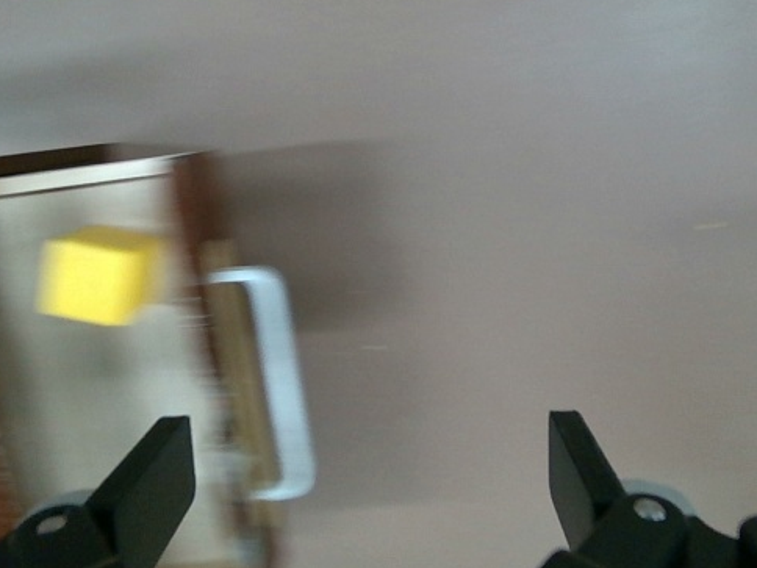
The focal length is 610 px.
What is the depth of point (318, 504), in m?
0.590
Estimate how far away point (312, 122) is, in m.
0.526
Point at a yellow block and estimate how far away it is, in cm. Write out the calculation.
Pixel: (100, 268)
Edges: (93, 322), (104, 227)
Size in pixels = sqrt((104 - 93)^2 + (322 - 227)^2) = 96 px
Actual size: about 6.4 cm
Depth = focal length * actual size / size in pixels = 610 * 6.4 / 96 = 40.7 cm
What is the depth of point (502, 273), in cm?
54.2
